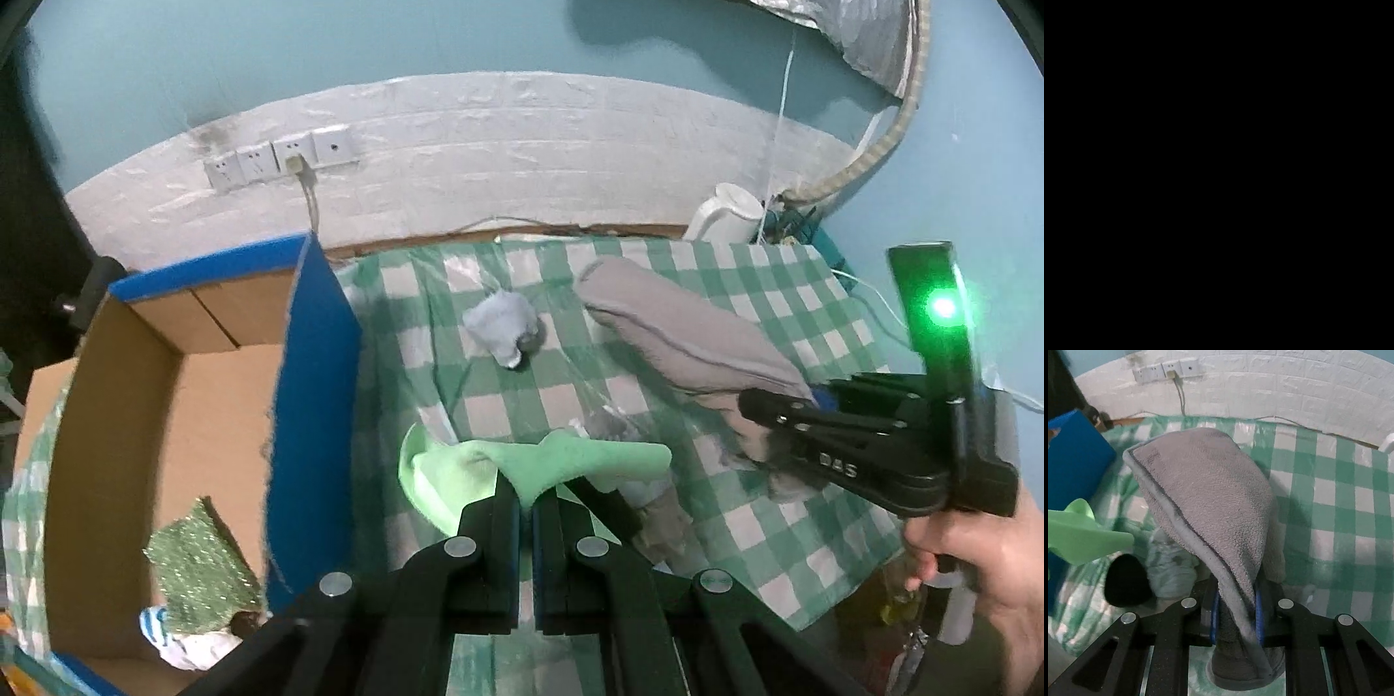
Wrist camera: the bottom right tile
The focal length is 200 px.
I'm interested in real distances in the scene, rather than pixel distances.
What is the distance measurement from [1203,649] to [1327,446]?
0.296m

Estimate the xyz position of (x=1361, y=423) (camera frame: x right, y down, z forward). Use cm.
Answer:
(53.0, -37.9, 54.1)

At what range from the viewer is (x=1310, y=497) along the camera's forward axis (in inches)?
8.91

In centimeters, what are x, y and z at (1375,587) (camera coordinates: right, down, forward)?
(17.7, 7.8, 16.9)

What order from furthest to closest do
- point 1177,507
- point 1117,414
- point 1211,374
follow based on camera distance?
1. point 1117,414
2. point 1211,374
3. point 1177,507

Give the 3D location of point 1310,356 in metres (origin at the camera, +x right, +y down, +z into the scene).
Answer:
(0.265, -0.518, 0.398)

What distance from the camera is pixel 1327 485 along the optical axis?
0.739 ft

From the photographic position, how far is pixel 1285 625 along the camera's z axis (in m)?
0.068

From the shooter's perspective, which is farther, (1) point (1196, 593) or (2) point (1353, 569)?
(2) point (1353, 569)

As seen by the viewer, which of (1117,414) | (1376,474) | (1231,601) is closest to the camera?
(1231,601)

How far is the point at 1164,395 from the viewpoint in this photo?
2.434ft

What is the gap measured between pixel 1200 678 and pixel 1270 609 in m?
0.156

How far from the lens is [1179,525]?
4.35 inches

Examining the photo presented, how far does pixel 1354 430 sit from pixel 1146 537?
0.803m

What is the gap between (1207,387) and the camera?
2.147 ft

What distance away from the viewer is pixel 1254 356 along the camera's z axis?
1.554ft

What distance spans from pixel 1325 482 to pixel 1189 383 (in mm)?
720

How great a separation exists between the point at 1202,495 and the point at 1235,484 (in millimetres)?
22

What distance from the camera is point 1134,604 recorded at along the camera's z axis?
0.172m

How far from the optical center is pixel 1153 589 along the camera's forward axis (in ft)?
0.585

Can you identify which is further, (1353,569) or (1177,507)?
(1353,569)

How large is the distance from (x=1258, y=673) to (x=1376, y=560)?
196 millimetres
